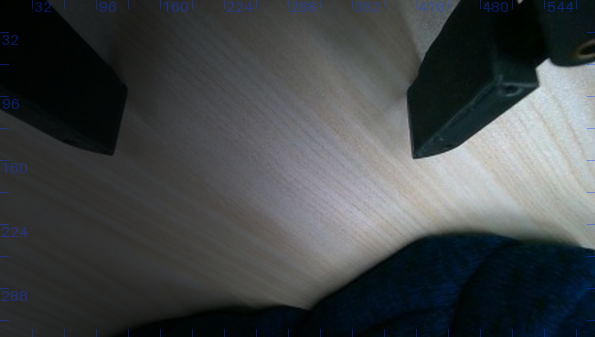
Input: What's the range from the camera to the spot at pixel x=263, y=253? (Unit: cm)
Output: Relative to the camera, the spot at pixel x=263, y=253 sits at a depth of 13.1 cm.
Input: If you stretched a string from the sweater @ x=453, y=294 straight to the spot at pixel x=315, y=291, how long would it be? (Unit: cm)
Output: The vector from the sweater @ x=453, y=294 to the spot at pixel x=315, y=291 has a length of 5.8 cm.
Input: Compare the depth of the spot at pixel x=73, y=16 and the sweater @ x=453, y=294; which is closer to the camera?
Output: Out of the spot at pixel x=73, y=16 and the sweater @ x=453, y=294, closest to the camera is the spot at pixel x=73, y=16.
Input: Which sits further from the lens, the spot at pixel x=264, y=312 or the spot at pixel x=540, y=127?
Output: Comparing the spot at pixel x=264, y=312 and the spot at pixel x=540, y=127, the more distant object is the spot at pixel x=264, y=312.
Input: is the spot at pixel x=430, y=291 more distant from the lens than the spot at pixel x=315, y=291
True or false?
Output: False
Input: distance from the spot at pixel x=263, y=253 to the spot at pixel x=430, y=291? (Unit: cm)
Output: The 3D distance between the spot at pixel x=263, y=253 and the spot at pixel x=430, y=291 comes to 6.9 cm.
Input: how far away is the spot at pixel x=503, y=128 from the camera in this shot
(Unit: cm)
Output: The camera depth at the spot at pixel x=503, y=128 is 10.5 cm.
